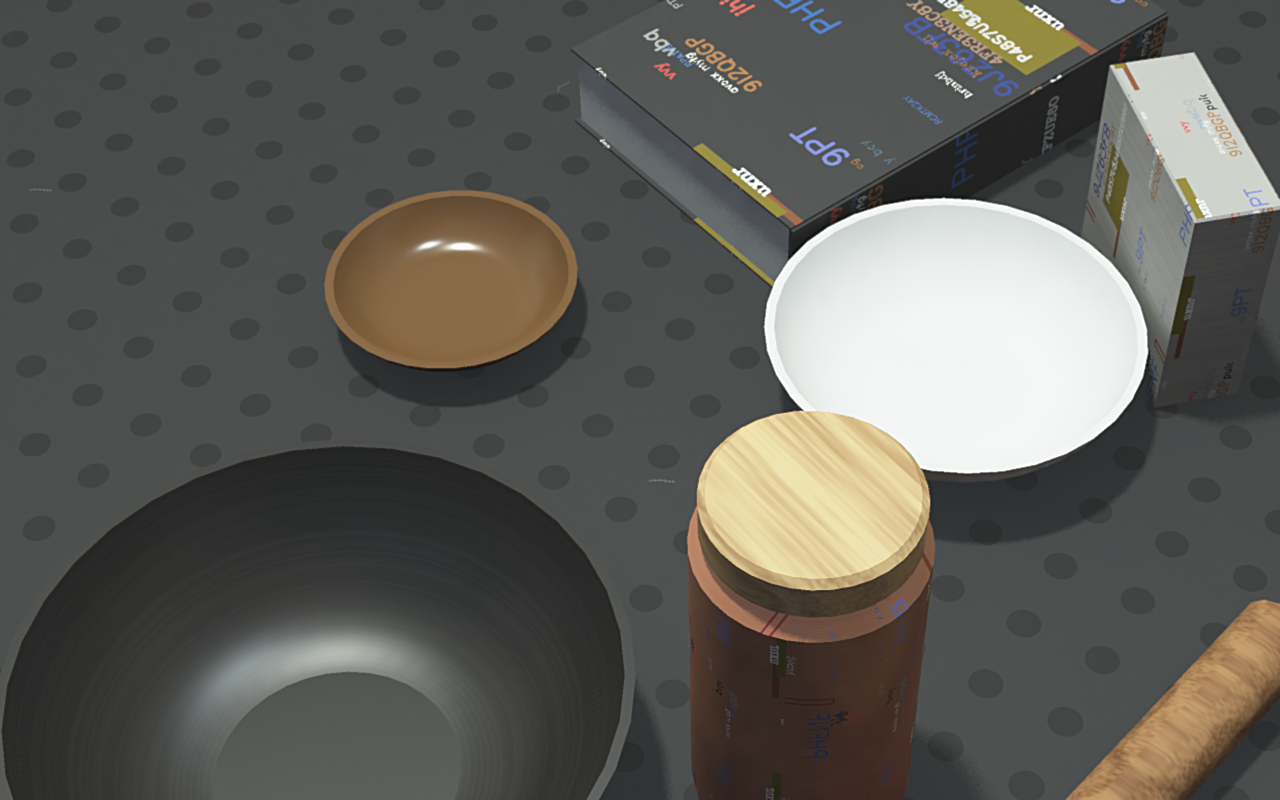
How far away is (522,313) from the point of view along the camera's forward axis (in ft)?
2.53

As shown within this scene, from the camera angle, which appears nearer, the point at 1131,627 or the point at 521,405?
the point at 1131,627

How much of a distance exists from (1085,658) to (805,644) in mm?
157

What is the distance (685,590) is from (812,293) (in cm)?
12.1

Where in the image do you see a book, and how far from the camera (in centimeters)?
(845,102), 79.4 centimeters

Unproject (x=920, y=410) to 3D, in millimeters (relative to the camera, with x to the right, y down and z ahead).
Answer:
(93, 4, 736)

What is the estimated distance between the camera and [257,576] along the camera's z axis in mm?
676

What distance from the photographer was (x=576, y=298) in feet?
2.56

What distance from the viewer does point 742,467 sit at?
0.56 metres

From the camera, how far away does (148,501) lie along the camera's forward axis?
656 millimetres

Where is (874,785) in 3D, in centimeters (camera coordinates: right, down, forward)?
(6.4, 10.6, 60.5)

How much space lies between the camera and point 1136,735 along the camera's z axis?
2.052ft

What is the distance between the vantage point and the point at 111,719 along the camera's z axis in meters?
0.64

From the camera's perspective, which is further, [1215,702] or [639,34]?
[639,34]

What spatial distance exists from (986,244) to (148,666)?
0.32m

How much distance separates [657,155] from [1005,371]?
155 millimetres

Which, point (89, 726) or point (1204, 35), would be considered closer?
point (89, 726)

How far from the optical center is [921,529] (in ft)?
1.79
